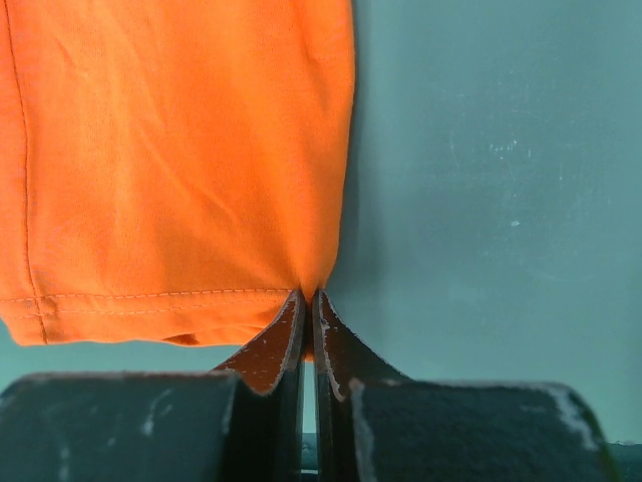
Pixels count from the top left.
- What's the depth of the surface at [630, 352] in this frame? A rough figure will do.
- Around 5 in
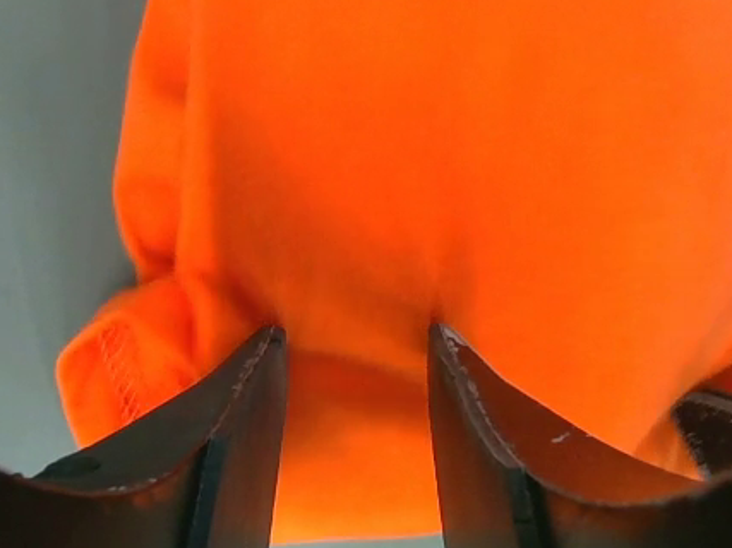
- What's the depth of the surface at [186, 478] in this frame? A rough figure will do.
- Around 3 in
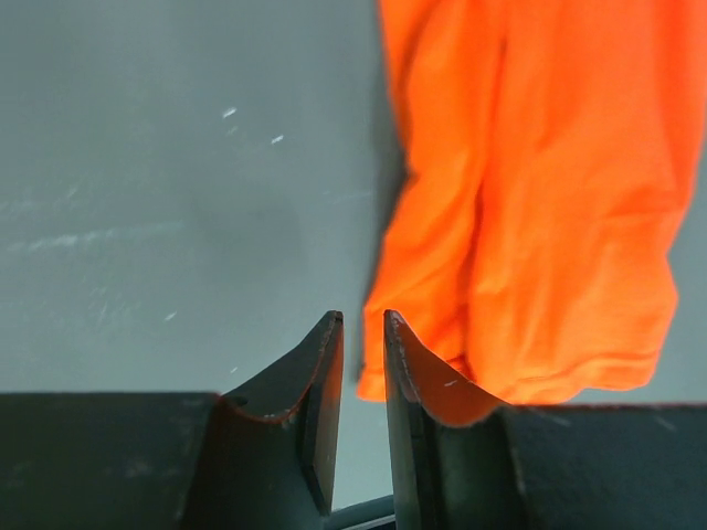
- What's the depth of the surface at [497, 28] in this frame? A rough figure will do.
- Around 7 in
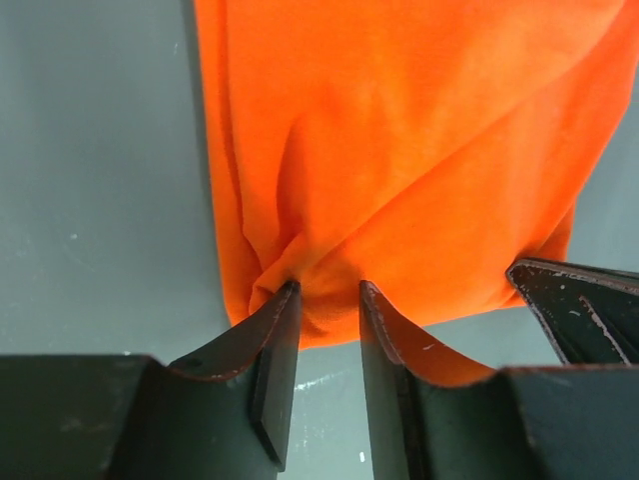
- What's the depth of the surface at [448, 104] in this frame? A rough figure will do.
- Around 6 in
